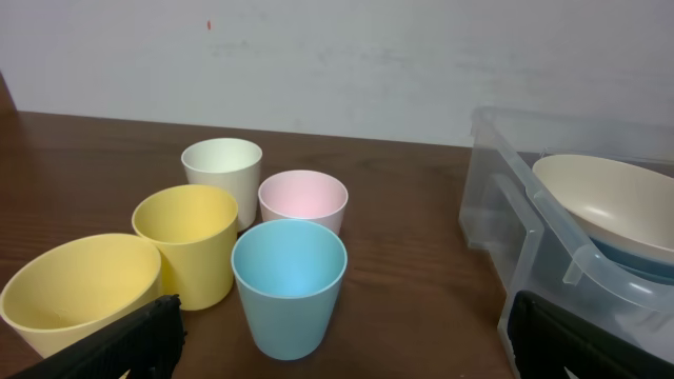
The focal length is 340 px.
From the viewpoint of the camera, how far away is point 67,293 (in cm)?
22.3

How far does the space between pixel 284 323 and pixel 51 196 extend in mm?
367

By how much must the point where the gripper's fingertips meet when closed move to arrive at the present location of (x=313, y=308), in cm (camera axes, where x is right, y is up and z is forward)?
(-1.6, -4.0, 11.8)

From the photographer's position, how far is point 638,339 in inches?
6.77

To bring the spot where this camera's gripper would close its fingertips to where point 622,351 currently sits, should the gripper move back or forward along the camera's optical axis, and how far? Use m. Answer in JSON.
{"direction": "back", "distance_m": 0.034}

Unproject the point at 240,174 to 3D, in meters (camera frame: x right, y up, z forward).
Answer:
(-0.093, 0.015, 0.322)

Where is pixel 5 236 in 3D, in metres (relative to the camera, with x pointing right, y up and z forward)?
(-0.334, -0.046, 0.338)

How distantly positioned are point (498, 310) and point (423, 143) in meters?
0.363

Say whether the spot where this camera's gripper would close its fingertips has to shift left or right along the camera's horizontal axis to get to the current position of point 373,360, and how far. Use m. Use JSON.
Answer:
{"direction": "right", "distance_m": 0.026}

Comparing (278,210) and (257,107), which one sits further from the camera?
(257,107)

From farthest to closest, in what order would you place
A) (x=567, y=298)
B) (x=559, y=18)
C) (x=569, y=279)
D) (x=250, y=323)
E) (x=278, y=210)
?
(x=559, y=18) > (x=278, y=210) > (x=250, y=323) > (x=567, y=298) > (x=569, y=279)

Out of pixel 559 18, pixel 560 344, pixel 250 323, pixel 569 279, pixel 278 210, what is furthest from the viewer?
pixel 559 18

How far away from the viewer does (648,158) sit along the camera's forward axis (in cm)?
38.4

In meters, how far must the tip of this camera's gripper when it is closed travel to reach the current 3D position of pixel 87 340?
0.057

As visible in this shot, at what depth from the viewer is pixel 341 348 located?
0.872 ft

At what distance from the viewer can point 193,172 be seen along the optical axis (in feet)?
1.024

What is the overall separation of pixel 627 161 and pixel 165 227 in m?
0.487

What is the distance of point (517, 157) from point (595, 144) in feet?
0.594

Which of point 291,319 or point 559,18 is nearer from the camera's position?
point 291,319

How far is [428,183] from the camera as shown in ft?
1.633

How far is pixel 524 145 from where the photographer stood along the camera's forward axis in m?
0.380

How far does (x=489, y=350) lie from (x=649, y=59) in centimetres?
55.9

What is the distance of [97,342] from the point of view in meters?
0.068

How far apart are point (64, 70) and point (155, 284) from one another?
56.5cm

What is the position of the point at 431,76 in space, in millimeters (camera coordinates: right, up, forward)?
(149, 186, 555)

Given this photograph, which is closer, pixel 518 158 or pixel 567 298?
pixel 567 298

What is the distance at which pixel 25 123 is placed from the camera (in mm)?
561
